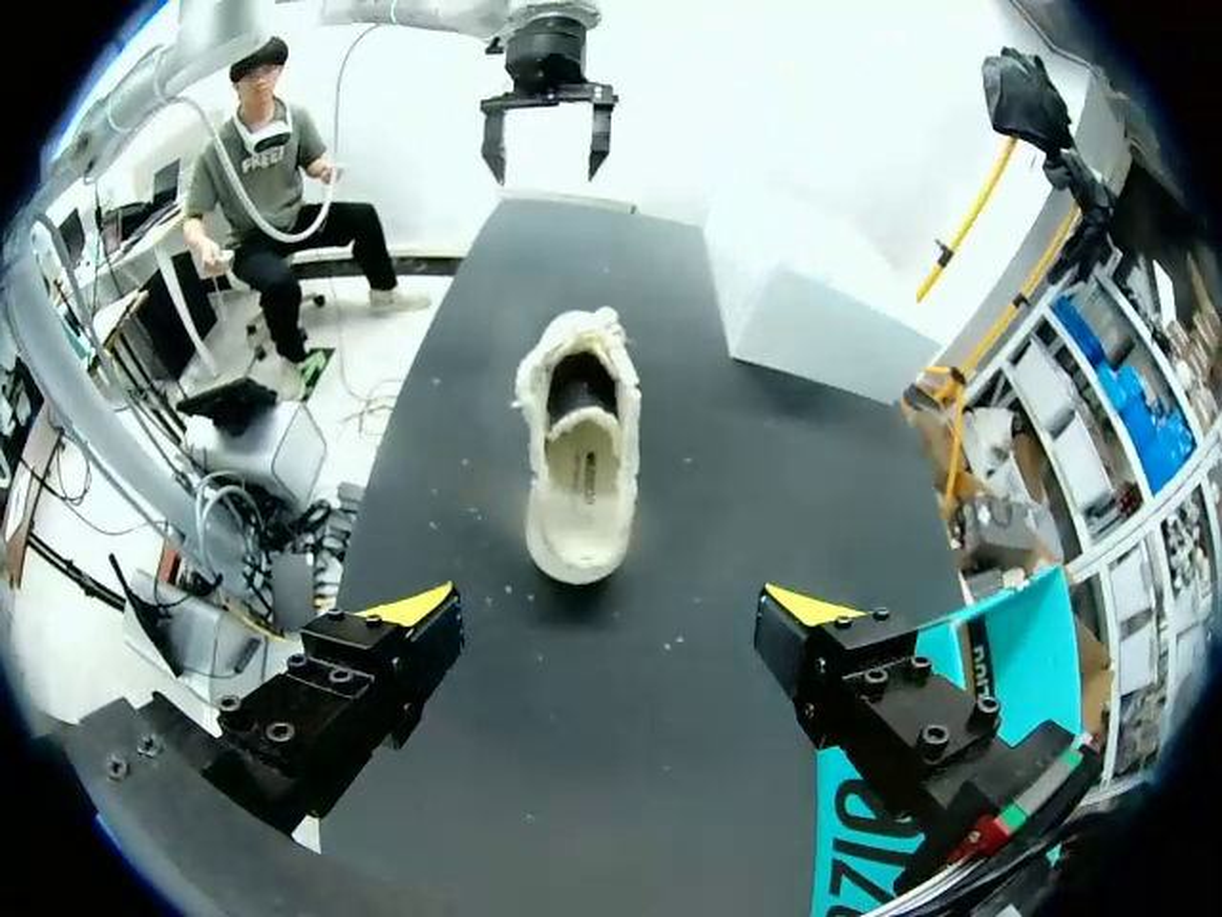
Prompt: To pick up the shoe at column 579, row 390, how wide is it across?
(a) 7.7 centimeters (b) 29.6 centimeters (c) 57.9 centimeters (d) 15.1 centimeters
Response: (a) 7.7 centimeters

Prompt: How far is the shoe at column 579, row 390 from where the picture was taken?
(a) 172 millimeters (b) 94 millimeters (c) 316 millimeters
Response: (c) 316 millimeters

